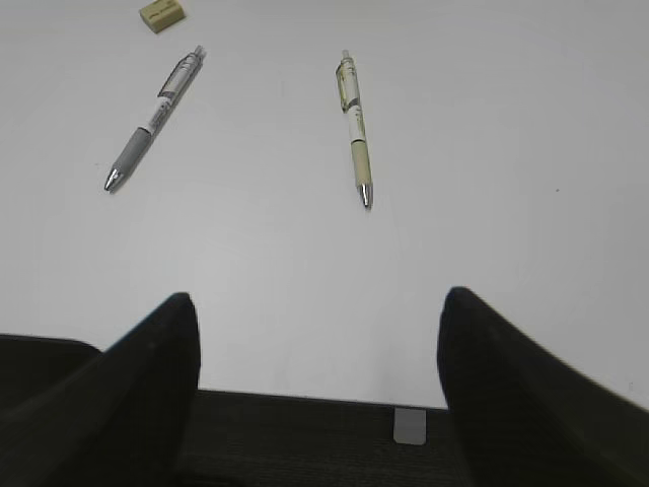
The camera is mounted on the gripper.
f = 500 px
**Using clock directions with 12 straight ahead, is the eraser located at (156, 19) nearer 3 o'clock or 9 o'clock for someone behind the camera facing the same way?**
9 o'clock.

**To blur out the eraser for privacy, which half of the image can stay sharp, left or right?**
Right.

